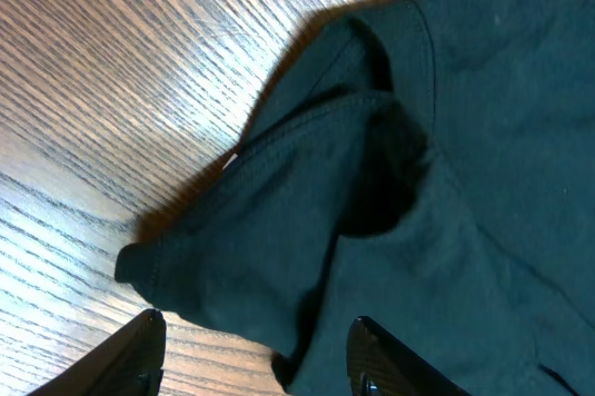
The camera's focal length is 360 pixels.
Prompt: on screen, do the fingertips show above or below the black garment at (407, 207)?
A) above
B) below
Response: B

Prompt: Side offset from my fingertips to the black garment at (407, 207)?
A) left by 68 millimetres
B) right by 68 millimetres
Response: B

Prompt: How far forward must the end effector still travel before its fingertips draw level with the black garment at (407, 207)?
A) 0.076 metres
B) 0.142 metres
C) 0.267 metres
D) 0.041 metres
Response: A

